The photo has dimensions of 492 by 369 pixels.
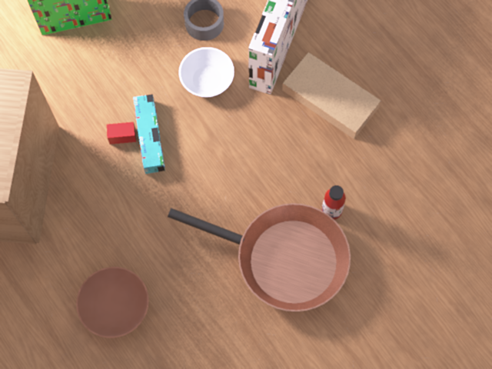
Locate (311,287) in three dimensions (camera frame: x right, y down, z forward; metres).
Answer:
(0.142, 0.222, 2.015)

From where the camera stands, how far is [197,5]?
7.330 feet

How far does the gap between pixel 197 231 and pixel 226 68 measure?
1.312 ft

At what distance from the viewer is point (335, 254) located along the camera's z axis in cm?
204.0

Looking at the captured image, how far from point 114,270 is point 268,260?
1.093 ft

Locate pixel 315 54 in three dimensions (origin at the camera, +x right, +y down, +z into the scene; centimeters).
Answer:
(16.5, -30.7, 221.4)

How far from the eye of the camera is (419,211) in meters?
2.077

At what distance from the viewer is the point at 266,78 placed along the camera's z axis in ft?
6.908

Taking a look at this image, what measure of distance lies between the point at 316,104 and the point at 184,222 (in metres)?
0.412

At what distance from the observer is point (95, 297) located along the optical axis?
6.583ft

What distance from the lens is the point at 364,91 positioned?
2.137 m

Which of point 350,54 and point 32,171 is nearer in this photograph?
point 32,171

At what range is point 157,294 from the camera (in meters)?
2.016

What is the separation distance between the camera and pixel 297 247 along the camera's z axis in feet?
6.712

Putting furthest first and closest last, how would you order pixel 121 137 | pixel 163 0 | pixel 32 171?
pixel 163 0, pixel 121 137, pixel 32 171

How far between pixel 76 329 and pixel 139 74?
61.6cm

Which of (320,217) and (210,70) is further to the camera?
(210,70)

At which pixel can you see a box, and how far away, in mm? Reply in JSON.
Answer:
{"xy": [121, 133], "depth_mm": 2105}
